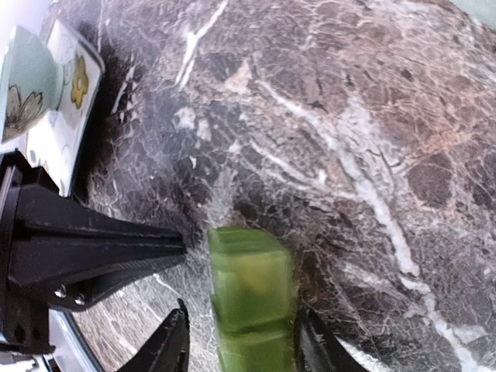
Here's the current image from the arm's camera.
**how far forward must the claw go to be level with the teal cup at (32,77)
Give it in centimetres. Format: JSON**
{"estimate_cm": 12.7}

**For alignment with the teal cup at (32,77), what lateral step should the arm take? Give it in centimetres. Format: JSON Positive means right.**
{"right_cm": -18.0}

